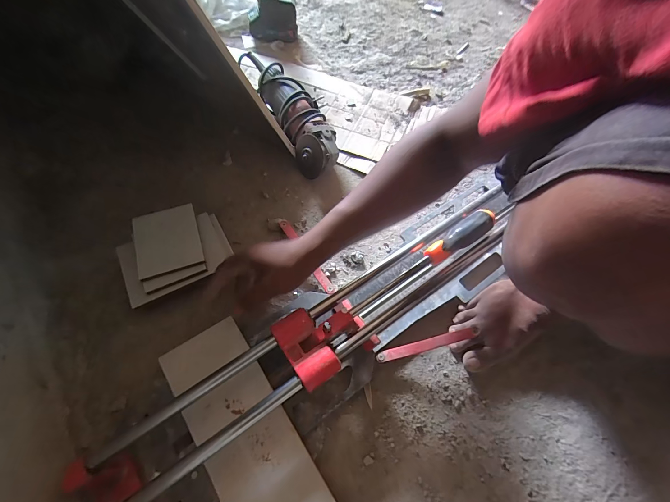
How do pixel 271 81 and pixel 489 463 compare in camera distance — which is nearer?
pixel 489 463

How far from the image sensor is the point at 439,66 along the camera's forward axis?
2.547ft

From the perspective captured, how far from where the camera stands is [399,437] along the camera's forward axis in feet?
1.26

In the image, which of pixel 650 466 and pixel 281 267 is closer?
pixel 281 267

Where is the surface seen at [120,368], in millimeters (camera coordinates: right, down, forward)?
(-286, 158, 404)

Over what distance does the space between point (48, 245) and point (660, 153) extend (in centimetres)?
67.9

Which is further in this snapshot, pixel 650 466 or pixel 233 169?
pixel 233 169

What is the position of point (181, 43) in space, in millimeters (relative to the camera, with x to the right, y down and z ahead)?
(-436, -589, 858)

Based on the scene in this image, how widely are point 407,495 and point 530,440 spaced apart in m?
0.18

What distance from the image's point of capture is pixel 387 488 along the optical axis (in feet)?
1.18

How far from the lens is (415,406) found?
0.40m

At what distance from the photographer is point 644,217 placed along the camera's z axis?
117 mm

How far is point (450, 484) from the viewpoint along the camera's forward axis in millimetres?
363

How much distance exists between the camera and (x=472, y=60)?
2.652 feet

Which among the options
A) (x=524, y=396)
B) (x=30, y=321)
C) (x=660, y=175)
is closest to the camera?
(x=660, y=175)

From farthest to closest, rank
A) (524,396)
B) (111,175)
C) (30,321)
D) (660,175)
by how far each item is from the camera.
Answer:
(111,175), (524,396), (30,321), (660,175)

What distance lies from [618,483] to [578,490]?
5.5cm

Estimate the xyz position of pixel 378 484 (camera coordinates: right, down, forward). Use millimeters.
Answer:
(51, 278, 360)

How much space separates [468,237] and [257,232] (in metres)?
0.33

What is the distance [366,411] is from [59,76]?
840mm

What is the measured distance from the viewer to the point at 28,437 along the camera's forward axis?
0.29 metres

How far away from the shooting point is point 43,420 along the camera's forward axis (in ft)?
1.03

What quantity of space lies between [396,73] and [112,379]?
2.745 feet
